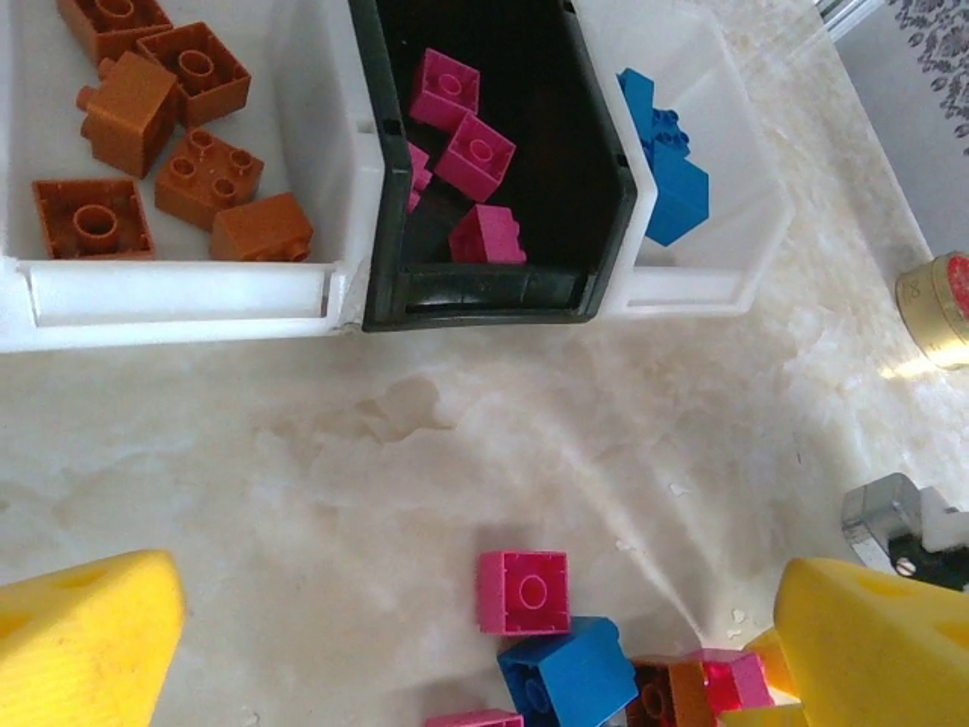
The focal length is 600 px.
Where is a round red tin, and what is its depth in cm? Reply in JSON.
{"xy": [940, 312], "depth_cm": 48.7}
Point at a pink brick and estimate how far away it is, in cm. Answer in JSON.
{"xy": [521, 591], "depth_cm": 23.9}
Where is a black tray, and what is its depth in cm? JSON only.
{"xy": [485, 300], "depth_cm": 26.2}
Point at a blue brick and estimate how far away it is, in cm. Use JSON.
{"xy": [568, 676], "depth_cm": 22.4}
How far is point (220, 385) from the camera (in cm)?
23.2
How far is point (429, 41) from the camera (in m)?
0.320
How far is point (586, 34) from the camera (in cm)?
28.9
